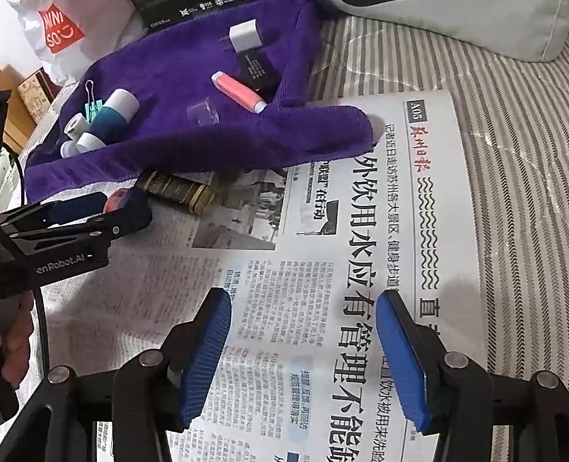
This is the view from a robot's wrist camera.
the spot at pixel 329,262 depth from viewpoint	0.179 m.
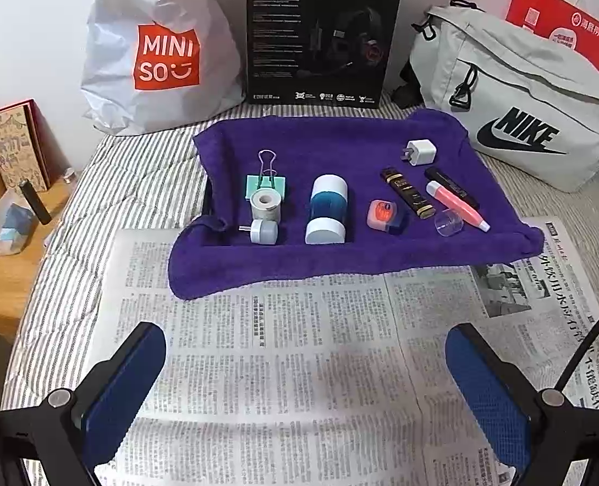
the spot at pixel 393,16 depth from viewpoint	0.383 m.
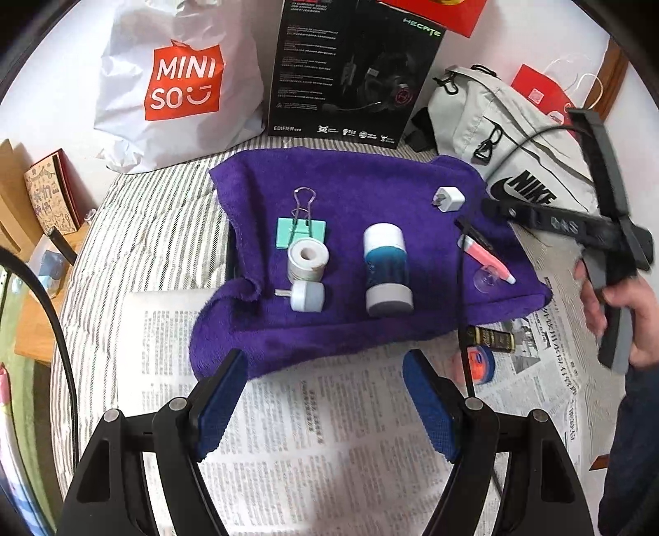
the spot at pixel 265,128 depth from viewpoint	0.327 m.
